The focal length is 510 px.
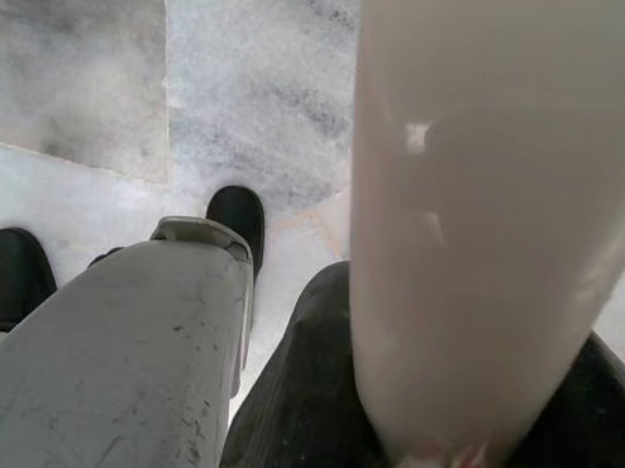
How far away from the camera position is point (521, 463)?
0.06m

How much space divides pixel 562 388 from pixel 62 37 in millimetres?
650

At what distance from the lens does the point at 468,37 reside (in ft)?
0.18

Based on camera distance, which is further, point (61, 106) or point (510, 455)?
point (61, 106)

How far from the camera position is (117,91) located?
0.59 metres

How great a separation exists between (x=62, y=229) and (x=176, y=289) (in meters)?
0.52

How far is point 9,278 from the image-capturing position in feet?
1.93

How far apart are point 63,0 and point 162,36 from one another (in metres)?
0.11

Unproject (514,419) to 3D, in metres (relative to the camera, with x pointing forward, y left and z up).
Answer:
(0.061, -0.025, -0.023)

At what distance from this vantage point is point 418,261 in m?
0.06

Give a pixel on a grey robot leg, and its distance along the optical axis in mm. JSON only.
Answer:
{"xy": [94, 396], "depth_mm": 111}

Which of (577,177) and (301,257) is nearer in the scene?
(577,177)

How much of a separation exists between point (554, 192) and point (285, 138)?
0.57 metres

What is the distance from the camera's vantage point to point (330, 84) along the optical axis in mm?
601

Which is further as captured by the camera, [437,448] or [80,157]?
[80,157]

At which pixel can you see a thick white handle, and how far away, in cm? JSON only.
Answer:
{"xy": [499, 208], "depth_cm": 5.9}

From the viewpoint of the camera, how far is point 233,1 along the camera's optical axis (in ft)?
1.92

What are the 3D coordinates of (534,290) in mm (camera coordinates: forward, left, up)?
(62, -28, -7)

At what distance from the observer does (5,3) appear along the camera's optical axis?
1.896ft
